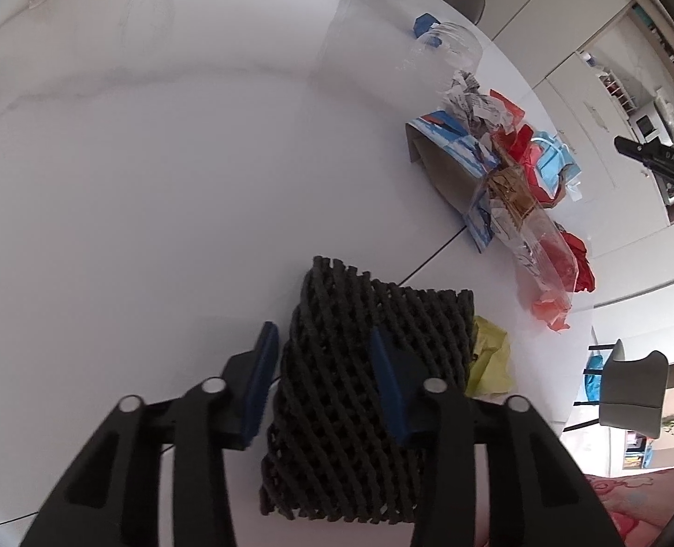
Need the farther of the spot at (335, 209) and the spot at (367, 375) from the camera.
=> Farther: the spot at (335, 209)
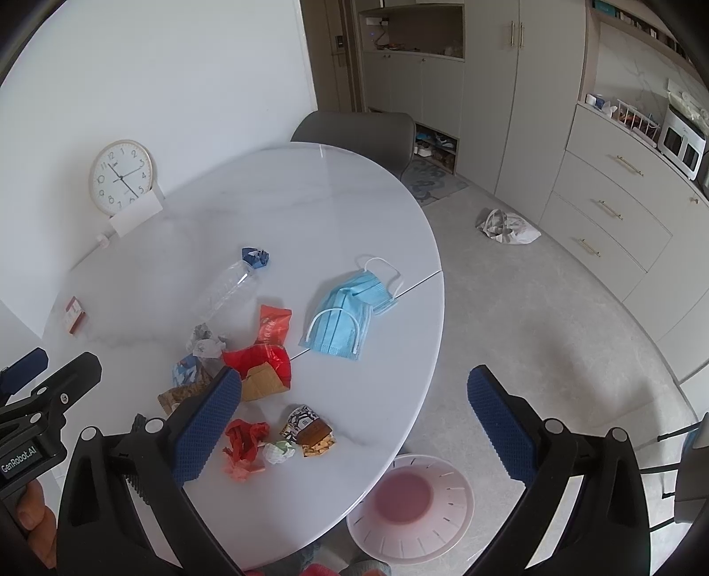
Need the farther of the spot at (200, 173) and the spot at (362, 298) from the camera.
=> Farther: the spot at (200, 173)
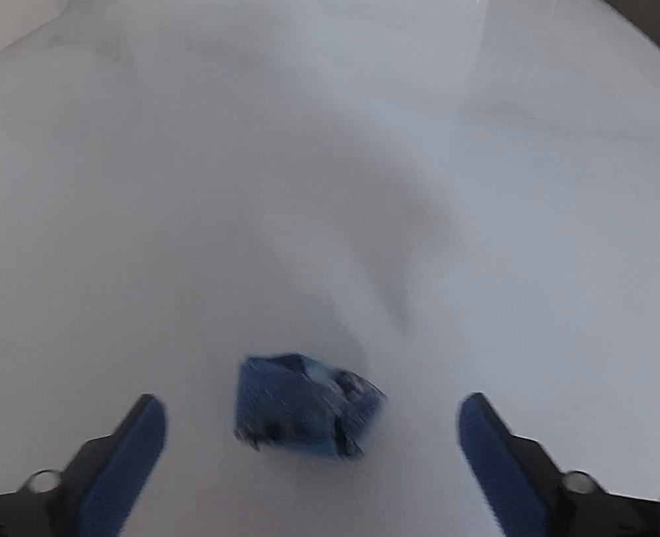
Need the farther of the spot at (322, 82) and the spot at (554, 289) from the camera.
=> Farther: the spot at (322, 82)
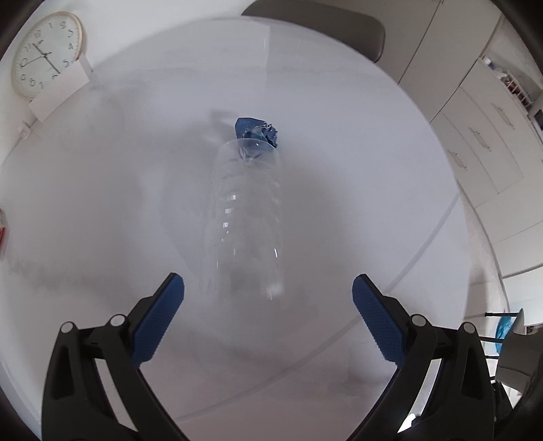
Need the farther of the spot at (124, 196) and the spot at (329, 364) from the camera.
=> Farther: the spot at (124, 196)
